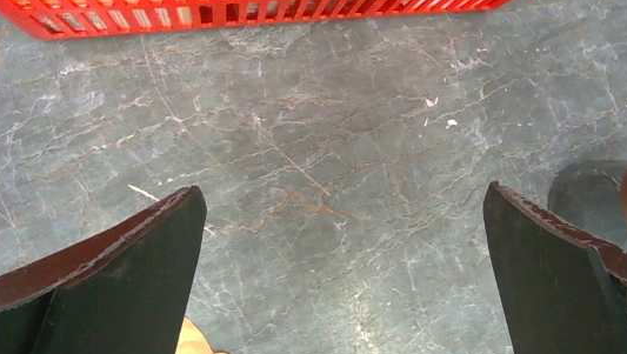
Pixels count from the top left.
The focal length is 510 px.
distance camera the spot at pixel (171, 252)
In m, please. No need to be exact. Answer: It's roughly 0.13 metres from the lens.
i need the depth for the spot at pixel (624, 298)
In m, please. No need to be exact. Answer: About 0.07 metres from the camera.
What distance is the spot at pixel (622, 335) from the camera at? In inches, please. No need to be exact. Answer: Depth: 3 inches.
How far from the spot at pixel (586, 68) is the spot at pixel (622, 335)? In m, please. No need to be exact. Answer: Straight line: 0.45 metres.
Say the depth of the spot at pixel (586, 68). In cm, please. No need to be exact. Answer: That's 45 centimetres.
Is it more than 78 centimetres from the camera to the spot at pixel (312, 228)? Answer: no
